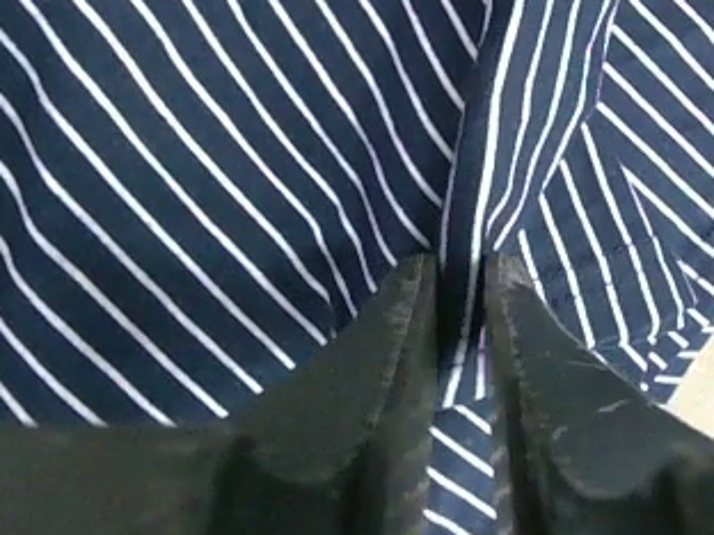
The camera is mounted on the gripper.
**Question:** In terms of distance to the camera, which is greater: pixel 570,424 or pixel 74,216?
**Answer:** pixel 74,216

**Question:** In terms of distance to the camera, which is greater: pixel 628,305 or pixel 236,222?
**Answer:** pixel 628,305

**Question:** Quick one: depth of pixel 17,394? Round it.
**Answer:** 14 centimetres

**Question:** How far into the scene is pixel 14,280, counting from the camera? Round it.
**Answer:** 14 centimetres

